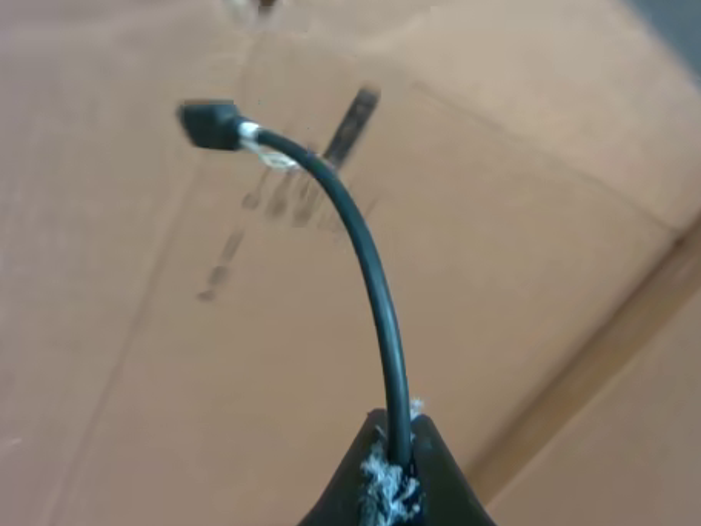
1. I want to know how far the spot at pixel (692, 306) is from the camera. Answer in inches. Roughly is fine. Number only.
24
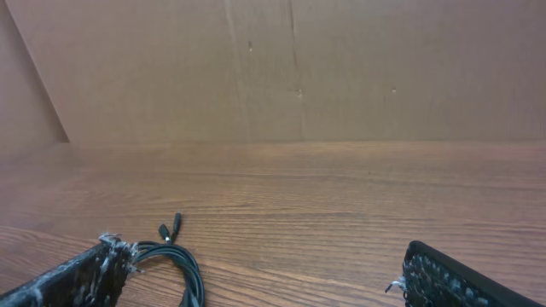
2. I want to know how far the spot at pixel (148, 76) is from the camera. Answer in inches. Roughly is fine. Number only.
29
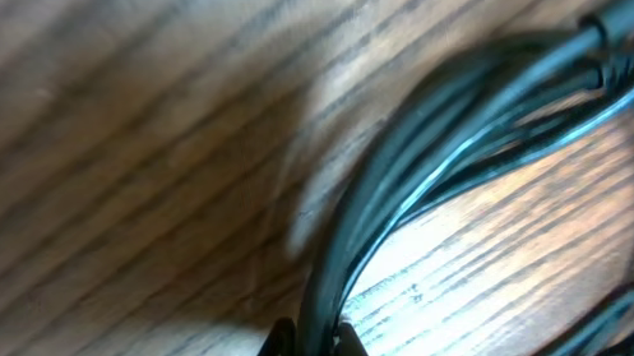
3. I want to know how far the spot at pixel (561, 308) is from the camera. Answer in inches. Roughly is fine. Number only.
5
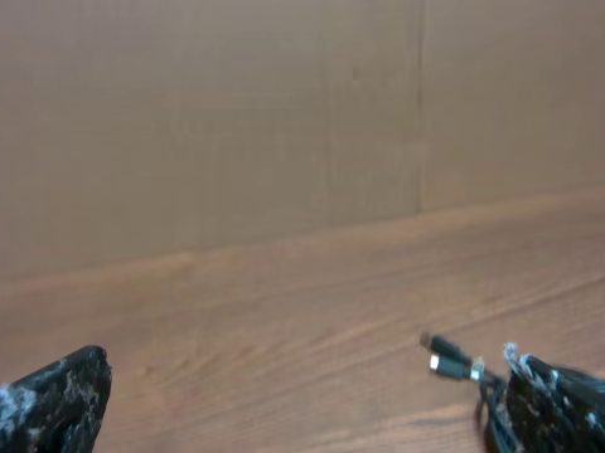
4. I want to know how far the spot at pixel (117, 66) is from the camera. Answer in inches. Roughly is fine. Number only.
21
